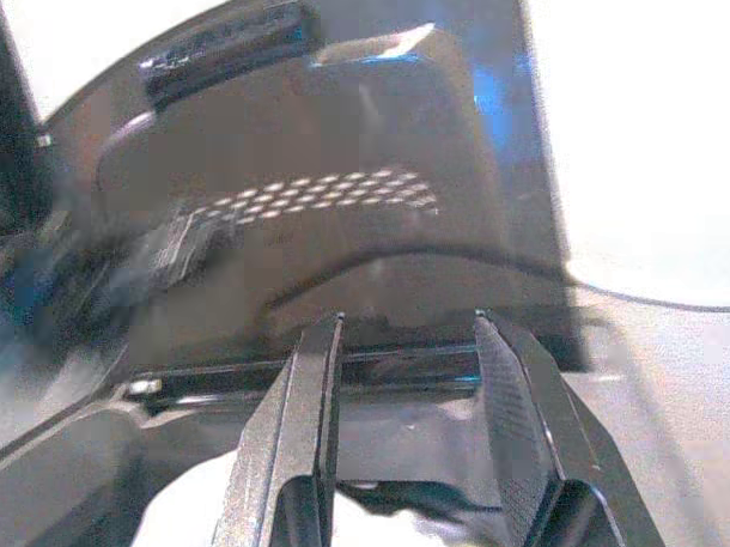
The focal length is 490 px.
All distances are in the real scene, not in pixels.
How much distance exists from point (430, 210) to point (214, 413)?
0.26 m

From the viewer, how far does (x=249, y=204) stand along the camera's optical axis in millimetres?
423

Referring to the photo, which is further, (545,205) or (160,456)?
(160,456)

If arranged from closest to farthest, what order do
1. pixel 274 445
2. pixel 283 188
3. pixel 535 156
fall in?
pixel 274 445, pixel 535 156, pixel 283 188

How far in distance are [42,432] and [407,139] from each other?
402 millimetres

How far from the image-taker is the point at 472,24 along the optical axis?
0.33 m

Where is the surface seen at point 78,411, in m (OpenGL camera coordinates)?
(-0.266, -0.128, -0.448)

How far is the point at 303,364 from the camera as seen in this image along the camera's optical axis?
88 mm

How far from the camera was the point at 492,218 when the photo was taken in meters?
0.36

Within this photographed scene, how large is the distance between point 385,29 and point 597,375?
0.916 feet

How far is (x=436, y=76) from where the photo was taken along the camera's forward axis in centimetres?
34.4

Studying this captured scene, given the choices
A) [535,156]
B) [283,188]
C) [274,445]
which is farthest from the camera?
[283,188]

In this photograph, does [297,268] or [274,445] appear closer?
[274,445]

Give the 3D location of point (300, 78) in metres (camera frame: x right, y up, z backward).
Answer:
(-0.050, 0.155, -0.378)

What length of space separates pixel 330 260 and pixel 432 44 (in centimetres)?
18.5

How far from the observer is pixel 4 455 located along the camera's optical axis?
1.311ft

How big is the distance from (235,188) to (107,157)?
0.448 feet

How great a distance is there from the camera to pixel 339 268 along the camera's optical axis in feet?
1.35

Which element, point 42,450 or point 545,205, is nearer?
point 545,205

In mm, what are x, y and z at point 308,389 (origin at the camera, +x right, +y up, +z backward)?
(-10, -20, -82)

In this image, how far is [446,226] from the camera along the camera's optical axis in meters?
0.37

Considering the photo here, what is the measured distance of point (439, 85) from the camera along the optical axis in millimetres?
345

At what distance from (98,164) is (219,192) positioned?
0.13 m
